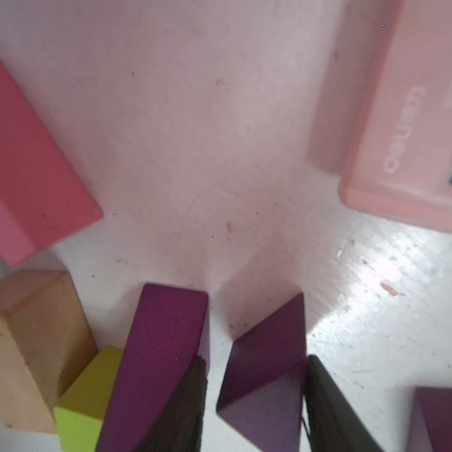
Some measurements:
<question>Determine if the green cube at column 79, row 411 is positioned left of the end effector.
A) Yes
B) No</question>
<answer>A</answer>
